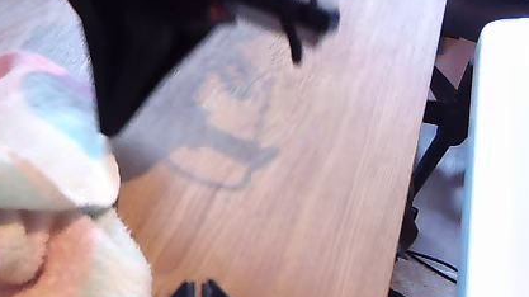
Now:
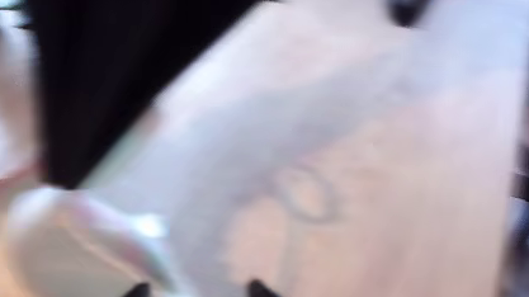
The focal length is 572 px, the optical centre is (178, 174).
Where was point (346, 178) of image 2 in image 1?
[270, 87]
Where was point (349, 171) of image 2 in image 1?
[273, 81]
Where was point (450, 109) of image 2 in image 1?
[372, 21]
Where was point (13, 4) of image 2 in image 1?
out of view
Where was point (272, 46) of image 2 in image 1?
out of view
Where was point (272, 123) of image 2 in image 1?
hidden
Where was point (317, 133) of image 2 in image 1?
[242, 44]
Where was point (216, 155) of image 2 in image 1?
hidden
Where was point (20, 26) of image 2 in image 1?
out of view
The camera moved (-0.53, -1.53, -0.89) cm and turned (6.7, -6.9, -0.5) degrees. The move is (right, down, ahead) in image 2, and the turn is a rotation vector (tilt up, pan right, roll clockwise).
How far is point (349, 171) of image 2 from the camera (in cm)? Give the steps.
Same point in image 1: (273, 81)
Lens distortion: small
Without the rotation = (273, 81) rotated by (-6.7, 6.9, 0.5) degrees = (345, 148)
Parallax in y = 148 - 171 = -23 px
Pixels from centre = 148 - 174 = -26 px
Depth = (focal length * move down - pixels from centre * move ahead) / parallax = (572 * (-1.53) - (-26) * (-0.89)) / (-23) = (-875.16 - 23.14) / (-23) = -898.3 / (-23) = 39.1 cm
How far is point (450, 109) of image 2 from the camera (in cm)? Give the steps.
Same point in image 1: (372, 21)
Lens distortion: small
Without the rotation = (372, 21) rotated by (-6.7, 6.9, 0.5) degrees = (448, 87)
Parallax in y = 87 - 109 = -22 px
Pixels from centre = 87 - 174 = -87 px
Depth = (focal length * move down - pixels from centre * move ahead) / parallax = (572 * (-1.53) - (-87) * (-0.89)) / (-22) = (-875.16 - 77.43) / (-22) = -952.59 / (-22) = 43.3 cm
